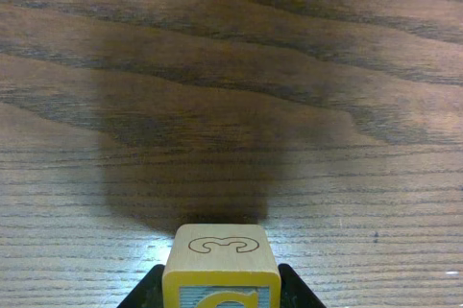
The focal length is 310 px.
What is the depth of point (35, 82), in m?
0.095
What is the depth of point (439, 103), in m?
0.106
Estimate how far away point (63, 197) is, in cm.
10.5
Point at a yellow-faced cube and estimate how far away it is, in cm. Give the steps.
Pixel: (220, 278)
Opposite edges: (162, 284), (280, 284)
Size in the image = 280 - 162 = 118 px
Physical size ~ 2.9 cm
Distance from the camera = focal length * physical size / size in the image = 310 * 2.9 / 118 = 7.6 cm
